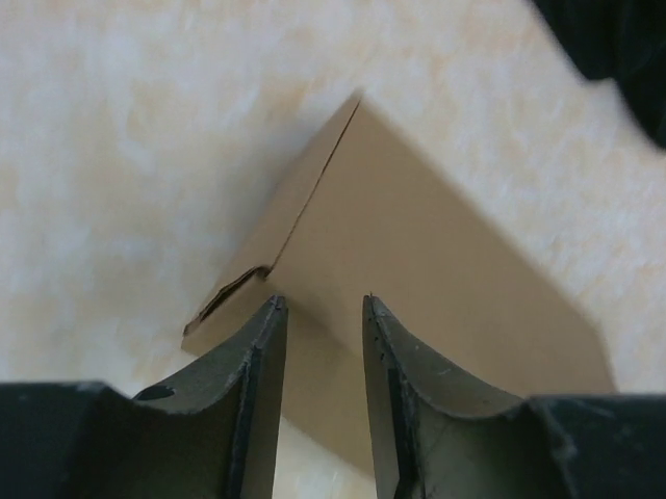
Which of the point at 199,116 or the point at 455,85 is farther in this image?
the point at 455,85

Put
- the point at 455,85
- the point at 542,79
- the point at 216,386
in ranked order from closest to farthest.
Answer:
the point at 216,386 < the point at 455,85 < the point at 542,79

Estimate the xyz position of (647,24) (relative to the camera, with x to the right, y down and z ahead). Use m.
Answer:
(0.345, -0.247, 0.495)

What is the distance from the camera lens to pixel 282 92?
0.327 meters

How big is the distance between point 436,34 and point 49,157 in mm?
338

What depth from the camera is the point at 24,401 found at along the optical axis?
33 mm

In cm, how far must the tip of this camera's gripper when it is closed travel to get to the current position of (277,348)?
3.1

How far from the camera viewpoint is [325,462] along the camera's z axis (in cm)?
29.0

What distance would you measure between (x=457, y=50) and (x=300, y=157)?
8.61 inches

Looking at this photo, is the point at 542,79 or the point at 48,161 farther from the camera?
the point at 542,79

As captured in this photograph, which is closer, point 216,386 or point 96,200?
point 216,386

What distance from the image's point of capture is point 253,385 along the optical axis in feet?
0.283

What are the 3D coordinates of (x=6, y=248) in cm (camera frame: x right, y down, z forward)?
(-17.2, 0.0, 23.1)

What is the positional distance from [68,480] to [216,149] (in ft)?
0.929

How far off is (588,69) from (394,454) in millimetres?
558

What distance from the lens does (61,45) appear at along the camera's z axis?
0.263 m

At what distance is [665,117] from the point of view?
51.7cm

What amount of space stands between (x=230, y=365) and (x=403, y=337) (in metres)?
0.041

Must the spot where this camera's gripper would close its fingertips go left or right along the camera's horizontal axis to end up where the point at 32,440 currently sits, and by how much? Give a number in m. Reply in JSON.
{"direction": "left", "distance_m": 0.018}

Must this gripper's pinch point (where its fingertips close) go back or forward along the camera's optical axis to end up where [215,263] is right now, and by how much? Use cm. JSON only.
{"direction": "forward", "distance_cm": 13.2}

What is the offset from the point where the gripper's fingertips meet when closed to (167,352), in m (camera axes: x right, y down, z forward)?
(-0.093, 0.041, 0.109)

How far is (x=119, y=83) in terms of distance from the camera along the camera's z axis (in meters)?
0.274

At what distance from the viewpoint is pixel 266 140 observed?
1.028 feet

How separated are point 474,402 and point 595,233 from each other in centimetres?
50.2

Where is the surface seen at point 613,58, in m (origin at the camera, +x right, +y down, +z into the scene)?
(0.308, -0.210, 0.495)

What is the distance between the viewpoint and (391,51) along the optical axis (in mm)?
385

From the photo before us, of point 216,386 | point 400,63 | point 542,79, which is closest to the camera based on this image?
point 216,386
